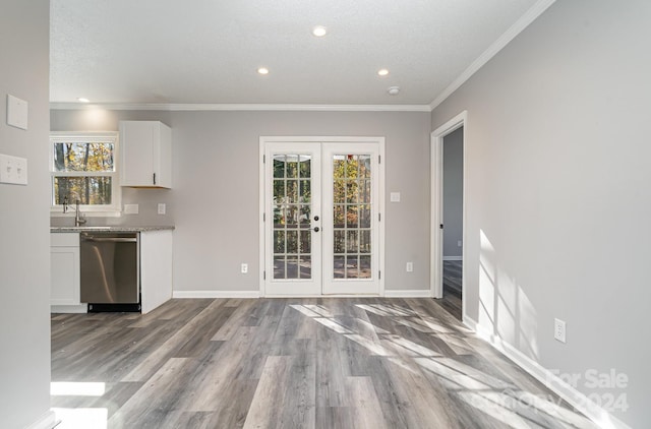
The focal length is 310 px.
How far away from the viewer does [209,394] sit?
72.2 inches

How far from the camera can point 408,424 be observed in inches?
62.2

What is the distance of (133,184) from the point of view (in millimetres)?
3699

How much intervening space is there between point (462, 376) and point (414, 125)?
297 cm

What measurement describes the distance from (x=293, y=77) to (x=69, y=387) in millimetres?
3007

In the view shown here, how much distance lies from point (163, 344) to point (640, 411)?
118 inches

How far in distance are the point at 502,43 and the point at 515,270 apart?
1747 millimetres

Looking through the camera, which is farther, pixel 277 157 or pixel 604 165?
pixel 277 157

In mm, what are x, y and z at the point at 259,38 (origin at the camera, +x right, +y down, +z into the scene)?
(-511, -1375, 2434)

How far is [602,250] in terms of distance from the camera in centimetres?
160

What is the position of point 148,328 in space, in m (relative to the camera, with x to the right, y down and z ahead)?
(-1.66, 1.07, 2.92)

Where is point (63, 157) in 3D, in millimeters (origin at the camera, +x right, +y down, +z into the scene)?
(-3375, -741, 4023)

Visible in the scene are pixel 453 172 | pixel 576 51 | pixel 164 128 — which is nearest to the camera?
pixel 576 51

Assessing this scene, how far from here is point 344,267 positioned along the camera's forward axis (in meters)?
4.06

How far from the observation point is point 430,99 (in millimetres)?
3752

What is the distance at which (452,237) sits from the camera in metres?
7.13

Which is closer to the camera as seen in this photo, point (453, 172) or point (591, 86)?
point (591, 86)

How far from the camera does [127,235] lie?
3297 millimetres

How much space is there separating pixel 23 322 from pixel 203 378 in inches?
40.0

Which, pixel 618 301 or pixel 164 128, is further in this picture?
pixel 164 128

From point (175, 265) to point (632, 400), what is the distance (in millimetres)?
4191

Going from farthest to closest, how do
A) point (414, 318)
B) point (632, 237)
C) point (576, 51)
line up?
point (414, 318) → point (576, 51) → point (632, 237)

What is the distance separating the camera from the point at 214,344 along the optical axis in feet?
8.40
